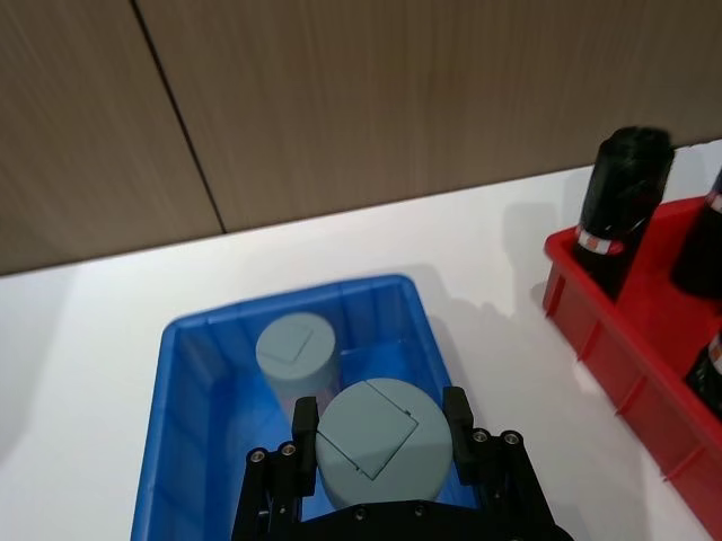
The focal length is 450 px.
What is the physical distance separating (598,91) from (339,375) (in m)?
0.413

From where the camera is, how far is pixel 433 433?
15.9 centimetres

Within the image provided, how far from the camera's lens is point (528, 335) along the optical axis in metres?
0.365

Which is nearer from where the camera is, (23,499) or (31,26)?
(23,499)

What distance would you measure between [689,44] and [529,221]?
0.793 ft

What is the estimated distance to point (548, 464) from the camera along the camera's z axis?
28.9 centimetres

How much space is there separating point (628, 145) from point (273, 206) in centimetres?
33.9

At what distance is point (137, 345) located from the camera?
38.6cm

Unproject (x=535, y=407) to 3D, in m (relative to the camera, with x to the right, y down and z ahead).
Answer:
(0.125, 0.104, 0.319)

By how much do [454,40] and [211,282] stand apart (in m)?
0.323

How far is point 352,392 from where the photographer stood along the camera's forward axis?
6.75 inches

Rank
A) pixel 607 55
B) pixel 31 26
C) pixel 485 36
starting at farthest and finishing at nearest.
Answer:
pixel 607 55
pixel 485 36
pixel 31 26

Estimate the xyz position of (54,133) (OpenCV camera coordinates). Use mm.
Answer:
(-270, -115, 386)

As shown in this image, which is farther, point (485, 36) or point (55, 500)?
point (485, 36)

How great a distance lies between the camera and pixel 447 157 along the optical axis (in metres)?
0.486

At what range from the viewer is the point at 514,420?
0.313 meters

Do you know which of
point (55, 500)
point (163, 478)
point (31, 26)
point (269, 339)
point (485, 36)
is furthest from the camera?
point (485, 36)

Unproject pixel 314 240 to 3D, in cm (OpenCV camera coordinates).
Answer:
(-5.1, -2.5, 47.2)

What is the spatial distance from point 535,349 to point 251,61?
33.9 cm

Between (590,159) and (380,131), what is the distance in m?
0.267

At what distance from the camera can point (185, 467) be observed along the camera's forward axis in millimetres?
256

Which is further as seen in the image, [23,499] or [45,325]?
[45,325]

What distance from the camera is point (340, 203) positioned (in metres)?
0.497
